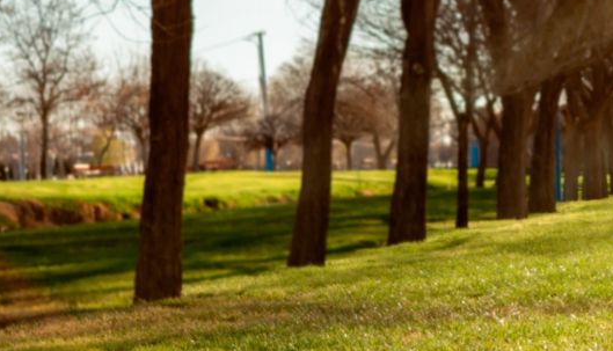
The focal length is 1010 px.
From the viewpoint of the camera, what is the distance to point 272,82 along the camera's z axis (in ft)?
213

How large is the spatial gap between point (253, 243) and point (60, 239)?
15.8 ft

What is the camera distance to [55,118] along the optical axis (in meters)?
37.5

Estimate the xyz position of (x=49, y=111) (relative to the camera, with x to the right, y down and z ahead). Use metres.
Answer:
(-7.36, -1.85, 30.40)

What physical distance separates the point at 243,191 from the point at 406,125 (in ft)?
80.3

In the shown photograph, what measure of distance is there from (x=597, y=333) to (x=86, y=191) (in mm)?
27706

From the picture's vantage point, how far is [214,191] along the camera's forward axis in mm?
40445

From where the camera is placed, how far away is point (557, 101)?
2633cm

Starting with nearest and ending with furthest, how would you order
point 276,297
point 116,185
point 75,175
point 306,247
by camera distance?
point 276,297 → point 306,247 → point 116,185 → point 75,175

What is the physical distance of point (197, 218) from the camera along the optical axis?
3217 centimetres

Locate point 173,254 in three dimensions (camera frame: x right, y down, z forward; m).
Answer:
(-1.46, 0.88, 11.57)

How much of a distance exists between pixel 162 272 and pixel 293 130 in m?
56.0

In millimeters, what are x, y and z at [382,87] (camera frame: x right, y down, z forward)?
(3257, -3740, 42897)

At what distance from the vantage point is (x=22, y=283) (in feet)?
56.5

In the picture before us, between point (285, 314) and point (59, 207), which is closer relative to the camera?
point (285, 314)

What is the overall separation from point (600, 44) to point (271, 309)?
1479 cm

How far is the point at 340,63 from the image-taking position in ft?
50.4

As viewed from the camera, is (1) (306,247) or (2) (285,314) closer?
(2) (285,314)

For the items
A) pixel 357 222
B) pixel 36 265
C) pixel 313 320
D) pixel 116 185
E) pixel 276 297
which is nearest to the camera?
pixel 313 320

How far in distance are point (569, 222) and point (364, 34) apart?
10.4 m

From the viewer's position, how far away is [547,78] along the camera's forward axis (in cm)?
2195

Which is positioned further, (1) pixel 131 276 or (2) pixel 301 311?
(1) pixel 131 276

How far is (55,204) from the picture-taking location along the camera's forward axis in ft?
99.7
